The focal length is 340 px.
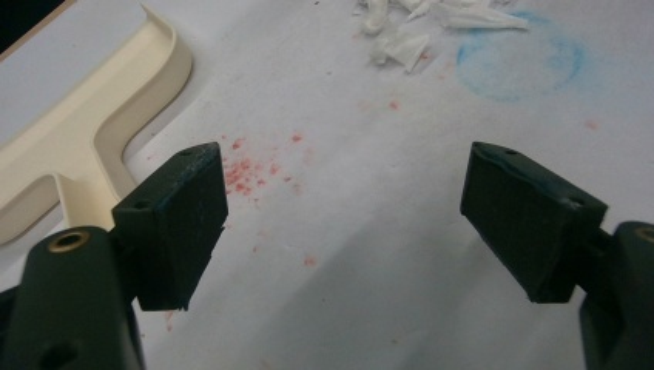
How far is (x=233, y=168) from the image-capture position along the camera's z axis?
0.520 ft

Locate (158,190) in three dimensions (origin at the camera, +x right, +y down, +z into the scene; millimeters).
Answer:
(-40, 1, 79)

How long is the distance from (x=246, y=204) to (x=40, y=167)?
16.3cm

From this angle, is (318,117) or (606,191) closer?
(606,191)

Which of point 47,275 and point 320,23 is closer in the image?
point 47,275

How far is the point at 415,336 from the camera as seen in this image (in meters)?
0.103

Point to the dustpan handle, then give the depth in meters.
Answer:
[77, 145], 0.210 meters

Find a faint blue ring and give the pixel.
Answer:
(519, 54)

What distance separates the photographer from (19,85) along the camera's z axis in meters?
0.282

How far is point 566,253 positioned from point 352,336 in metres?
0.068

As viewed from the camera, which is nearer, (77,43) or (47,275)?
(47,275)

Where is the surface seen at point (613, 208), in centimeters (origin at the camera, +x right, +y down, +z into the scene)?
(8.8, 0.7, 10.2)

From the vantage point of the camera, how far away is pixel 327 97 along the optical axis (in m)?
0.160

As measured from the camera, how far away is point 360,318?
11.1 centimetres

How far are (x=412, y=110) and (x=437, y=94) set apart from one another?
1.2cm

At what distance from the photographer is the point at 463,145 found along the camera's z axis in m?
0.127

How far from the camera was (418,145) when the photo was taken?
0.133 meters

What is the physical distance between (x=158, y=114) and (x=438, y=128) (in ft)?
0.521

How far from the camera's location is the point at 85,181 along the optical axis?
0.188 m
